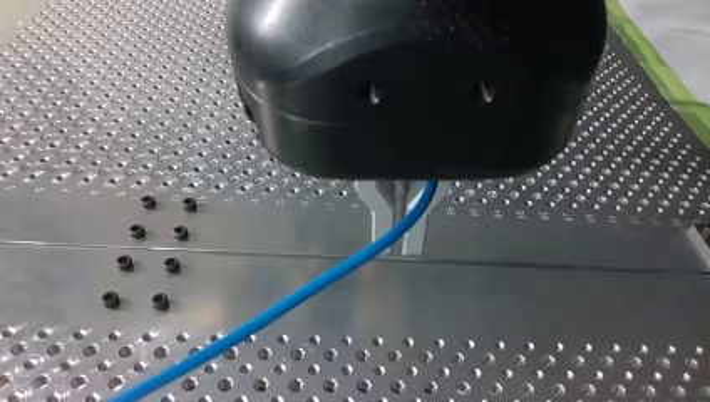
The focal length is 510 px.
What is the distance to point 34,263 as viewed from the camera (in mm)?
337

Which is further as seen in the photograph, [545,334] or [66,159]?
[66,159]

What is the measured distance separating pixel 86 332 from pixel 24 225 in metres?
0.110

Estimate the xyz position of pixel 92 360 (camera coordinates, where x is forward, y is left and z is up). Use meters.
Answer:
(0.294, 0.154, -0.083)

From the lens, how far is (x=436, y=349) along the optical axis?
1.063ft

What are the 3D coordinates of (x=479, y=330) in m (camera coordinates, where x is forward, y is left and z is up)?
(0.338, -0.079, -0.076)

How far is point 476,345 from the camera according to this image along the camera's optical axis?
32.9cm

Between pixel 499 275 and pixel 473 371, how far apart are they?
0.084m

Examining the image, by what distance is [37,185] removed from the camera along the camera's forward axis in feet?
1.275

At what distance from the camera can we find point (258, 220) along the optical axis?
388 millimetres

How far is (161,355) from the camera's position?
30.2 cm

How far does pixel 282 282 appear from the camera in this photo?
34.9 cm

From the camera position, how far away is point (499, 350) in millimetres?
329

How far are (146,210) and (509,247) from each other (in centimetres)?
27.9

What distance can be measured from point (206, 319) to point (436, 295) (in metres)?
0.154

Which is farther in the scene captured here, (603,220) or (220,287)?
(603,220)

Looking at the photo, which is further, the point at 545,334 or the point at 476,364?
the point at 545,334

